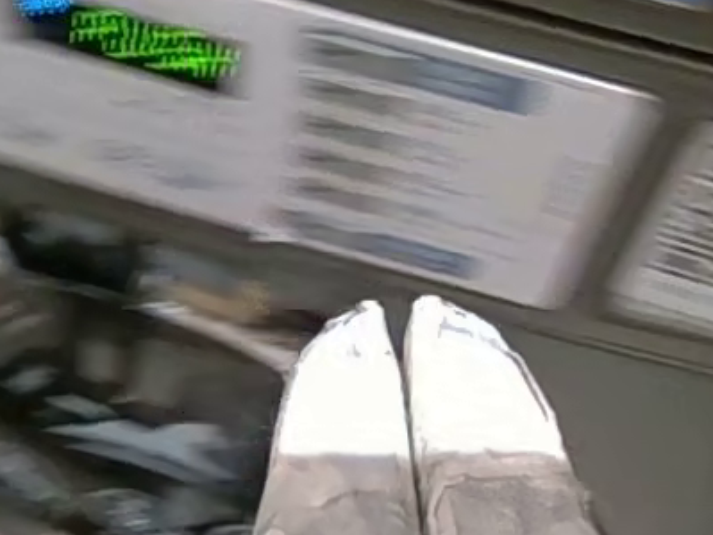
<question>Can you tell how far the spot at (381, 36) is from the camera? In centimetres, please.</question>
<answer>Its depth is about 32.2 centimetres.</answer>
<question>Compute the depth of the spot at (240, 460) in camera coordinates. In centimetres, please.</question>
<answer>The camera is 60.6 centimetres from the spot at (240, 460).</answer>
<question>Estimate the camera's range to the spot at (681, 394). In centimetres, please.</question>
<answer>Roughly 43.8 centimetres from the viewpoint.</answer>
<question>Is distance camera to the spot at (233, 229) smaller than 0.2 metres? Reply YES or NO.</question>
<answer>NO</answer>
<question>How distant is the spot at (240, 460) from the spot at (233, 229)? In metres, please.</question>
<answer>The distance is about 0.228 metres.</answer>
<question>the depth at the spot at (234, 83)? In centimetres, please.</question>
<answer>Looks like 35.1 centimetres.</answer>
